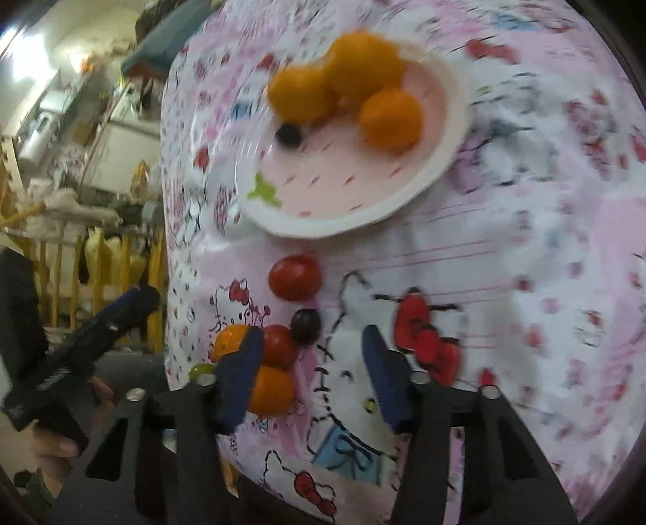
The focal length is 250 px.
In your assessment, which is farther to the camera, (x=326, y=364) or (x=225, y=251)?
(x=225, y=251)

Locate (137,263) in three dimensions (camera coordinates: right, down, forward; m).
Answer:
(-1.275, -0.044, 1.483)

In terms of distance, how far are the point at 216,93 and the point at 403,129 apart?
33.7 centimetres

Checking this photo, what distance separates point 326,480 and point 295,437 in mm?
41

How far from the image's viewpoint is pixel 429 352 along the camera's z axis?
0.117m

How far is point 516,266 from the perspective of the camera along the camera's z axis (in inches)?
3.50

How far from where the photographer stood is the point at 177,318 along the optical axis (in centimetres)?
26.4

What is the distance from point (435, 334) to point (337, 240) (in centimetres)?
8.8

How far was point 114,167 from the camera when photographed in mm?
1645

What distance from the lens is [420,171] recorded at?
12.4cm

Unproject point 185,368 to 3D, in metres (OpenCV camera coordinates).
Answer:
(-0.149, 0.116, 0.249)

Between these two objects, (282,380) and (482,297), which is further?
(282,380)

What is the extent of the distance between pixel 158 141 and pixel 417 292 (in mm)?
2868

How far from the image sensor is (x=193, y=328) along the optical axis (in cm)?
24.5

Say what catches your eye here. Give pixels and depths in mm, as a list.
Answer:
- pink plate (428, 178): 111 mm
- dark grape (289, 134): 195 mm

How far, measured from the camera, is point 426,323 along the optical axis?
0.122 metres

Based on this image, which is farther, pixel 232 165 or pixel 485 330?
pixel 232 165

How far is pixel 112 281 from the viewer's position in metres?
1.335
